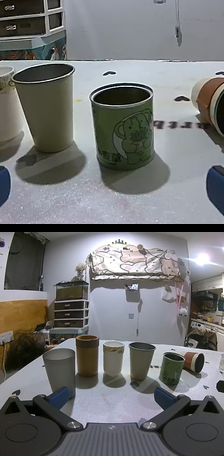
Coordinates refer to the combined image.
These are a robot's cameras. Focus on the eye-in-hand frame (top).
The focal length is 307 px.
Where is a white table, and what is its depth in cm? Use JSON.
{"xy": [146, 211], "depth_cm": 27.8}
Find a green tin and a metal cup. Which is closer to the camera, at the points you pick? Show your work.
Green tin: pixel (123, 126), depth ≈ 32.7 cm
Metal cup: pixel (48, 104), depth ≈ 36.4 cm
Compare the depths: 32.7 < 36.4
Closer: green tin
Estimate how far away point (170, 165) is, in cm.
34.5
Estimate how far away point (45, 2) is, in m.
1.25
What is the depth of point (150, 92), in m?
0.35
